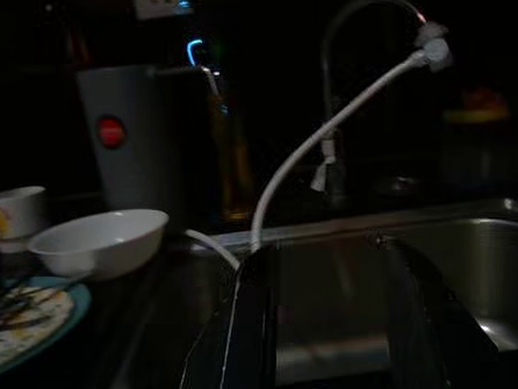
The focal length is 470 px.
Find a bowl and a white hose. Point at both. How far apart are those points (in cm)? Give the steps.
Bowl: pixel (96, 257), depth: about 50.0 cm
White hose: pixel (416, 59), depth: about 60.7 cm
Difference across the image: about 43.8 cm
Depth difference = 60.7 - 50.0 = 10.7 cm
Straight-line distance = sqrt(difference across the image^2 + depth difference^2) = sqrt(43.8^2 + 10.7^2) = 45.1 cm
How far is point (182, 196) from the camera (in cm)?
69.1
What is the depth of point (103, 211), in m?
0.778
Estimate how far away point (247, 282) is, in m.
0.087
